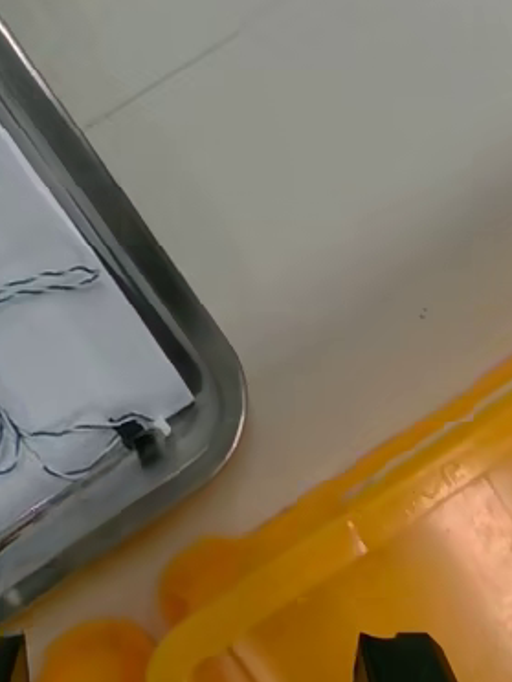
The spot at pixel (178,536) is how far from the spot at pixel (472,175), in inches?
8 in
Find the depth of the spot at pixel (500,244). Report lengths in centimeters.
31 cm
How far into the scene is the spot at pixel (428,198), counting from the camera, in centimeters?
31 cm
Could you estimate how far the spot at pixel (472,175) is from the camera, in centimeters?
31 cm
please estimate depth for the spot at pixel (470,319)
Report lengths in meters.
0.32 m
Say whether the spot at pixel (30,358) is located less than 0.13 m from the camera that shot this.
no
